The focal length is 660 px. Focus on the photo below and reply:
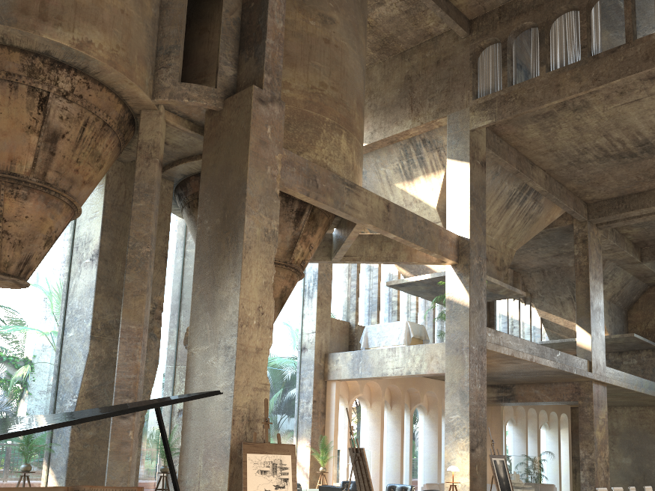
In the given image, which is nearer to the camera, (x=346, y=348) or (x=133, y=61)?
(x=133, y=61)

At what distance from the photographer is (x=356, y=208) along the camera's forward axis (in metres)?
12.3

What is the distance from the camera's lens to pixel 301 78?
1216 cm

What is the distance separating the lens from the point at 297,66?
40.0ft

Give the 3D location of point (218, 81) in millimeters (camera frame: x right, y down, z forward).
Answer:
(-1602, -2376, 10061)

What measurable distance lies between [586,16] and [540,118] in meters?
2.46

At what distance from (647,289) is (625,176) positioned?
10.9 m

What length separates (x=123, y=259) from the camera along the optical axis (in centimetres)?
1149

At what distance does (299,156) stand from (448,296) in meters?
5.24

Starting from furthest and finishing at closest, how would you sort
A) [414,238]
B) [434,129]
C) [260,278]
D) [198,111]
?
[434,129] > [414,238] > [198,111] > [260,278]

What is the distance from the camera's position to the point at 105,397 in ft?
35.7

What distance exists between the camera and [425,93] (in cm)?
1667

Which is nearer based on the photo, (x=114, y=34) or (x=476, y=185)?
(x=114, y=34)

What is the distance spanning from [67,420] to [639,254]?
2582cm

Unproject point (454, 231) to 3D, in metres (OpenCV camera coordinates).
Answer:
(2.86, -0.29, 14.99)

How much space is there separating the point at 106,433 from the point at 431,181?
10.2 meters

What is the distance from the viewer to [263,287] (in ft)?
29.5

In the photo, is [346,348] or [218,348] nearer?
[218,348]

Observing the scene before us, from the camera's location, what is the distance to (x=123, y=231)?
11607mm

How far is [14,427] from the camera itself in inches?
67.1

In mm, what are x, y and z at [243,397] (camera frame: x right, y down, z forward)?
(-1092, 1973, 8374)

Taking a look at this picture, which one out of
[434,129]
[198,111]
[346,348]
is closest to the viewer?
[198,111]

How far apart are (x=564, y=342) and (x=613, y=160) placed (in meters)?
10.3
